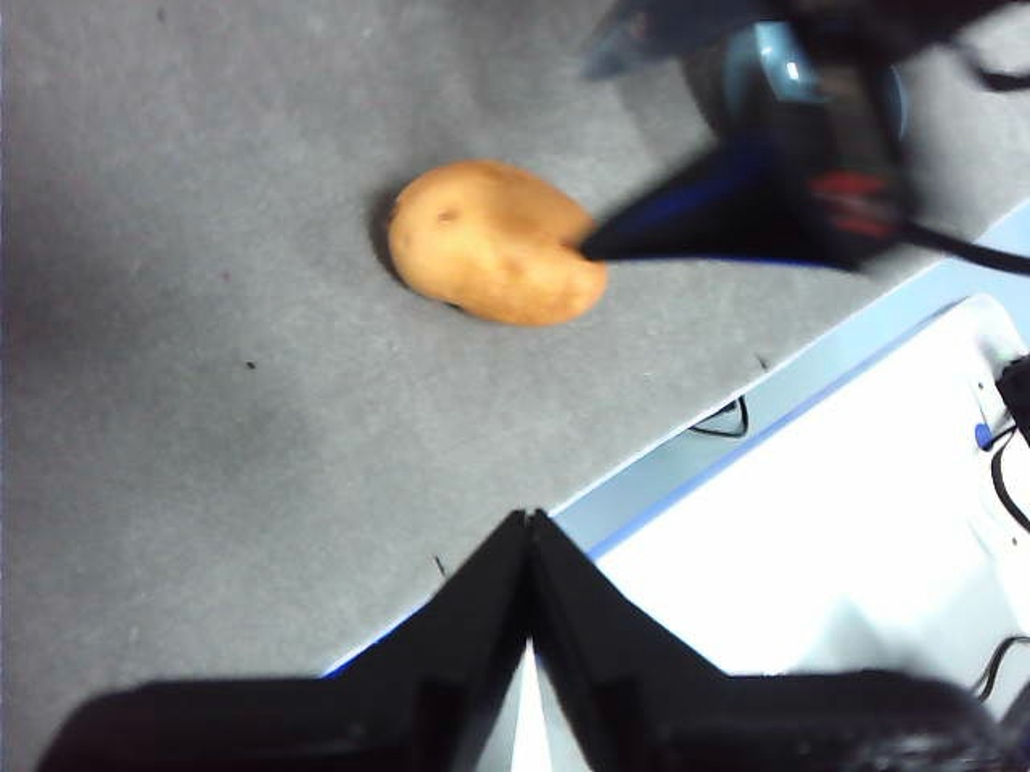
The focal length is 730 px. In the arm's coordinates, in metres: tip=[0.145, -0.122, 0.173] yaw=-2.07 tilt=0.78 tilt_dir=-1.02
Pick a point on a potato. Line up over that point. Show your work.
Potato: at (485, 237)
Where the gripper would land: (324, 593)
Offset right in the image ≈ 0.040 m
Offset up in the image ≈ 0.130 m
Image right, in the arm's axes = (cos(yaw), sin(yaw)) = (cos(-2.07), sin(-2.07)) = (-0.479, -0.878)
Image up, in the arm's axes = (-sin(yaw), cos(yaw)) = (0.878, -0.479)
Move = offset right * image right + offset up * image up = 0.040 * (-0.479, -0.878) + 0.130 * (0.878, -0.479) = (0.095, -0.097) m
New position = tip + move = (0.145, -0.122) + (0.095, -0.097) = (0.240, -0.219) m
Length of the move = sqrt(0.095^2 + (-0.097)^2) = 0.136 m
Already lined up (within 0.02 m)? 0.136 >= 0.02, so no
